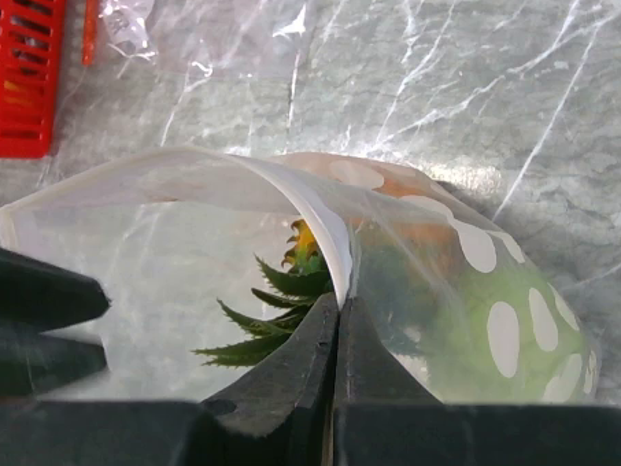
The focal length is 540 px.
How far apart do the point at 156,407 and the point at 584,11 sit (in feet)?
1.25

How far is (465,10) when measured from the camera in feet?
1.21

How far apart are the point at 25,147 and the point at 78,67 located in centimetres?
9.3

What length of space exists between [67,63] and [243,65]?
211mm

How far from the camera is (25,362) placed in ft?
0.46

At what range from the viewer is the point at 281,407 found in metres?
0.07

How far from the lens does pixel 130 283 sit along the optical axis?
1.690 ft

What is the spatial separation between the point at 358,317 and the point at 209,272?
1.186 ft

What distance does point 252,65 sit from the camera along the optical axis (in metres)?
0.45

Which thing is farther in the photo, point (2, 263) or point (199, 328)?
point (199, 328)

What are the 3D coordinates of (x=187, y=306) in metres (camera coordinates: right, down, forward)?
(-0.107, 0.065, 0.483)

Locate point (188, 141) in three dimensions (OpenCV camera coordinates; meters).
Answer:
(-0.106, -0.080, 0.485)

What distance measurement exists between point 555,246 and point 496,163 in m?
0.07

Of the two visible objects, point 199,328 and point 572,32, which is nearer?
point 572,32

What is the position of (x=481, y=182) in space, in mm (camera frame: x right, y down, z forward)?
(118, -34, 361)

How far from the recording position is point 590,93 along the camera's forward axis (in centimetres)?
32.9

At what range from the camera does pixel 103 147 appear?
1.749 ft

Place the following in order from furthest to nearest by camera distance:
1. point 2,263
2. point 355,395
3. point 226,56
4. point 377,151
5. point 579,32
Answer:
point 226,56 > point 377,151 > point 579,32 > point 2,263 > point 355,395

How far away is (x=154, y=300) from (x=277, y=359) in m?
0.43

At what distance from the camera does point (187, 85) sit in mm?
485

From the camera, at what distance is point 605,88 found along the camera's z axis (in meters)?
0.33

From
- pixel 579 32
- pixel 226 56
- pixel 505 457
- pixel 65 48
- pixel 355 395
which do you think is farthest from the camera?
pixel 65 48

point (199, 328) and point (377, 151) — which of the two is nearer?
point (377, 151)
